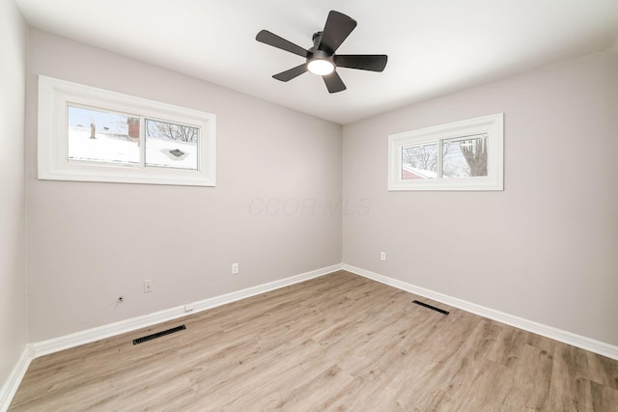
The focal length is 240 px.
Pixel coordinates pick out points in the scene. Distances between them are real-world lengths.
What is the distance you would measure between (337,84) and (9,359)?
307 cm

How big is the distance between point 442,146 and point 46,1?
384 cm

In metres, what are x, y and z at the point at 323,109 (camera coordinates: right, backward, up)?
(0.22, -3.50, 1.41)

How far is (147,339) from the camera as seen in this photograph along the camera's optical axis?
2.14 meters

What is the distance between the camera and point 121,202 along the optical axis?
7.30 feet

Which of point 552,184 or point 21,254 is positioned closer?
point 21,254

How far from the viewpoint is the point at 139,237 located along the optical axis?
232 cm

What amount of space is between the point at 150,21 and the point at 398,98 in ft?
8.76

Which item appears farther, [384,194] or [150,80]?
[384,194]

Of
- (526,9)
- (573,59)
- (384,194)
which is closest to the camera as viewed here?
(526,9)

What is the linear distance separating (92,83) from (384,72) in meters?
2.69

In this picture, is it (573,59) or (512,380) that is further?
(573,59)

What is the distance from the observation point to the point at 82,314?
2.06 meters

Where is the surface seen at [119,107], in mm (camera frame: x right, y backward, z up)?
(-1761, -2225, 914)

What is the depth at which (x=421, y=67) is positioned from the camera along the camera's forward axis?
233 cm

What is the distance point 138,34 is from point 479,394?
3.66m

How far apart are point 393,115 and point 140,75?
122 inches

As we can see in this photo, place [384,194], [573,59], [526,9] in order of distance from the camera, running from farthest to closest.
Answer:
[384,194]
[573,59]
[526,9]

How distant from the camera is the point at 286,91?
2.91 meters

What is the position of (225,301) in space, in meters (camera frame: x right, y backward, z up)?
(-1.00, -2.86, -1.14)

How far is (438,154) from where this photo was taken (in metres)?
3.10

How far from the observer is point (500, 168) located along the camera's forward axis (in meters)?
2.53

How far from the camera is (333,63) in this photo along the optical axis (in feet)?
6.07
